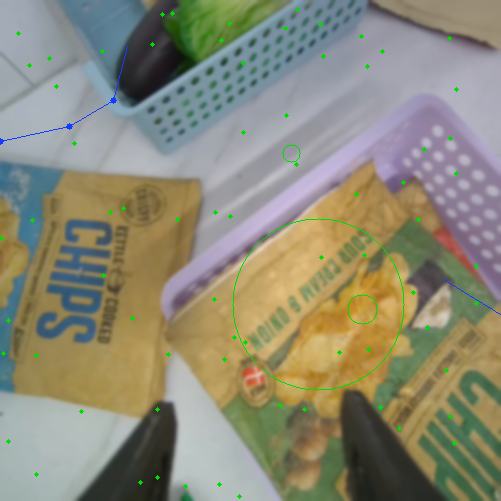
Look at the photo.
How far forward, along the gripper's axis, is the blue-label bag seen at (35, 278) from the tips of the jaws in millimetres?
167

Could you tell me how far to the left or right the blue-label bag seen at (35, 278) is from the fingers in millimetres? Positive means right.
-196

